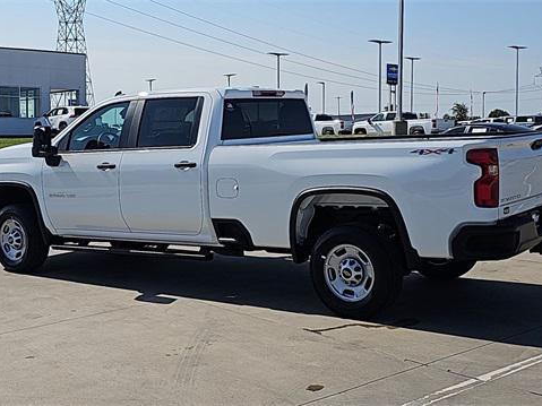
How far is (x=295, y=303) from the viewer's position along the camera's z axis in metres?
7.87

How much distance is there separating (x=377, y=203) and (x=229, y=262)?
11.3 feet

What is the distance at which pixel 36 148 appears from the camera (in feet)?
29.7

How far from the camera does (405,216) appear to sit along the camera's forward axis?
22.3ft

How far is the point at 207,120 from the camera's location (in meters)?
8.18

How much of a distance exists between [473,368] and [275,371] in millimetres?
1372

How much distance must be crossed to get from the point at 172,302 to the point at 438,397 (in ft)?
11.3

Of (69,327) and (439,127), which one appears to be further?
(439,127)

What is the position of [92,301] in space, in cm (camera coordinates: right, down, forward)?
(-174, 96, 813)

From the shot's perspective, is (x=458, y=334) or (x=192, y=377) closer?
(x=192, y=377)

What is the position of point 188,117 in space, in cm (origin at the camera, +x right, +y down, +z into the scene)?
(-82, -86, 833)

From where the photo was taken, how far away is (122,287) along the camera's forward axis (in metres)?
8.78

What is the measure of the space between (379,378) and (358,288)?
1641mm

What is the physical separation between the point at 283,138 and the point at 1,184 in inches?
132

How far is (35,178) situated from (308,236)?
341 centimetres

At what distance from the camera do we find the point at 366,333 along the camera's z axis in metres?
6.75

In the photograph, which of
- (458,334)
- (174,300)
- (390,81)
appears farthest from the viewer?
(390,81)

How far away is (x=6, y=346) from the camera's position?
6.51 meters

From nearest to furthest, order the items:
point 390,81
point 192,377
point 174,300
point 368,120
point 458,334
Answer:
point 192,377, point 458,334, point 174,300, point 390,81, point 368,120

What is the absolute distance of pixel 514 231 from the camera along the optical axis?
647 centimetres

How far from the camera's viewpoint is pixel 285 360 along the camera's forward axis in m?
6.03

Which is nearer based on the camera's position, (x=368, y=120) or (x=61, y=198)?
(x=61, y=198)

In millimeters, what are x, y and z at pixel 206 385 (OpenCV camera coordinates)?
(-424, 1197, 5503)
